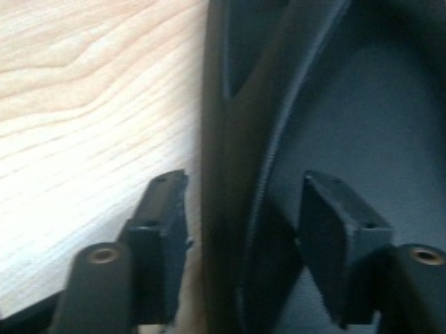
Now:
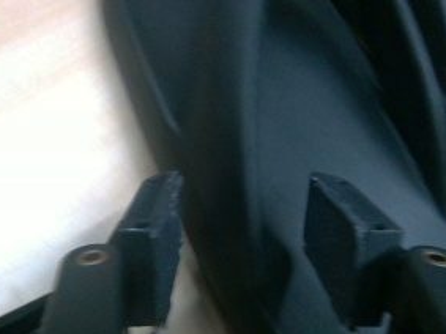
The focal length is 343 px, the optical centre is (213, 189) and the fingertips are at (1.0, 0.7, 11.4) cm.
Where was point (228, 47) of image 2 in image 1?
[420, 35]
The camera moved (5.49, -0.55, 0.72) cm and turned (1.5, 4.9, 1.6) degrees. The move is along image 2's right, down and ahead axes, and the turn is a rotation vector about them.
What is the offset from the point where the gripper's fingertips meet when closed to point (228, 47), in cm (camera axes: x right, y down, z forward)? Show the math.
In image 1: (420, 35)
Lens distortion: small
Corrected for the turn = (420, 35) rotated by (-1.5, -4.9, -1.6) degrees = (376, 47)
Parallax in x = 376 - 228 = 148 px
Pixels from centre = 376 - 213 = 163 px
Depth = (focal length * move right - pixels from centre * move ahead) / parallax = (343 * 5.49 - 163 * 0.72) / 148 = (1883.07 - 117.36) / 148 = 1765.71 / 148 = 11.9 cm
Right of the camera = (x - centre x) * depth / focal length = (228 - 213) * 11.9 / 343 = 0.5 cm
Down from the camera = (y - centre y) * depth / focal length = (47 - 189) * 11.9 / 343 = -4.9 cm
From the fingertips = (right, down, depth) - fingertips = (0.5, -4.9, 11.9) - (1.0, 0.7, 11.4) = (-0.5, -5.6, 0.5) cm
Between the fingers? no
